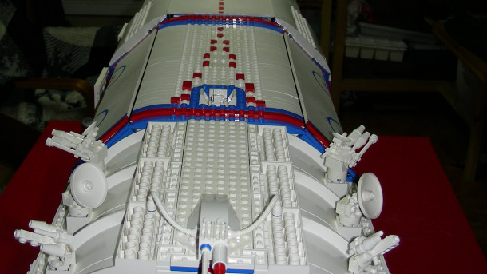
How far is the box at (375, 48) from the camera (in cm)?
342.1
